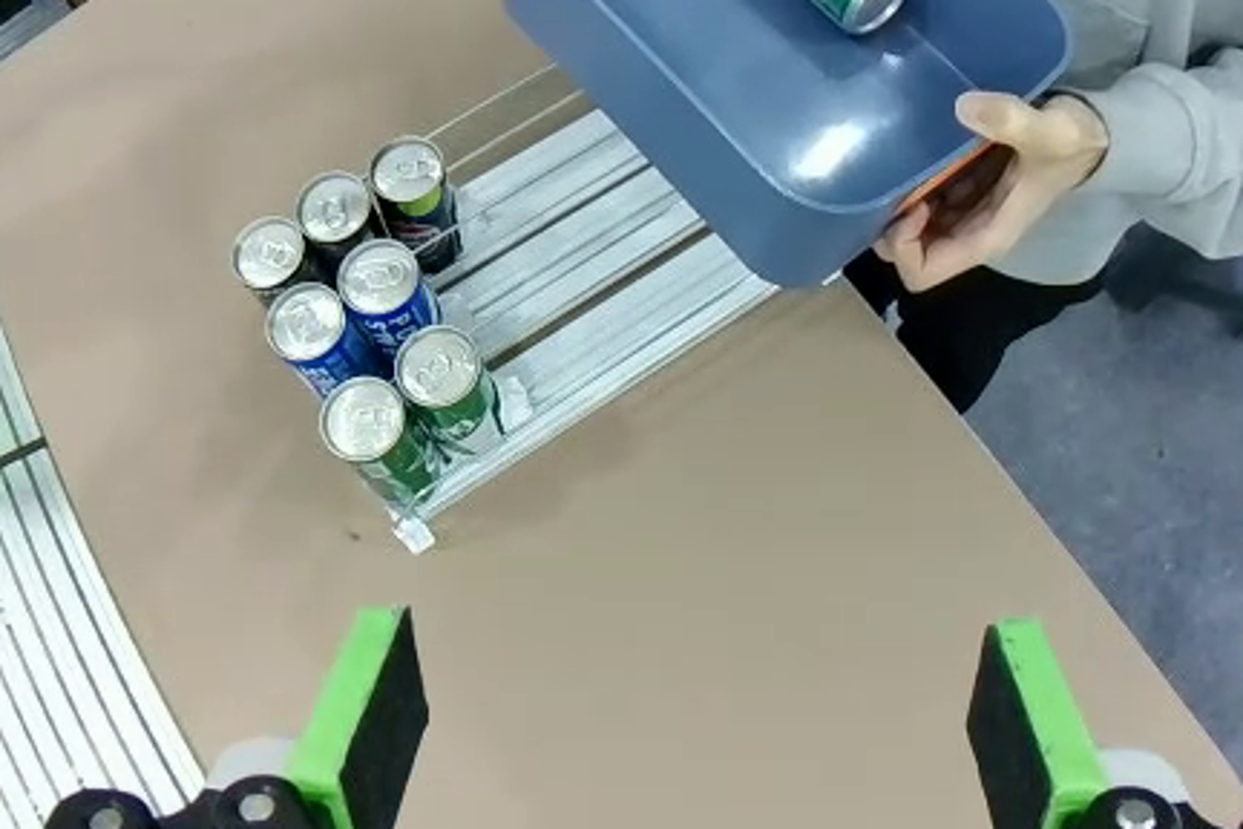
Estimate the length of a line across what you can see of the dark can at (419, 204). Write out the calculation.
Actual size ≈ 5.2 cm
Endpoints: (381, 217), (452, 194)
Size in pixels = √((452 − 381)² + (217 − 194)²) = 75 px
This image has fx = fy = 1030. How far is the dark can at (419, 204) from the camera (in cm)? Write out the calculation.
Distance from the camera = focal length × actual size ÷ size in pixels = 1030 × 5.2 ÷ 75 = 71.4 cm
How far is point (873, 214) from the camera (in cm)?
45.0
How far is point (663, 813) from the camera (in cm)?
64.2
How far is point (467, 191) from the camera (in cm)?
79.6
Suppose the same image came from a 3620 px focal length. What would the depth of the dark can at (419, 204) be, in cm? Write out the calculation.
Distance from the camera = focal length × actual size ÷ size in pixels = 3620 × 5.2 ÷ 75 = 251.0 cm
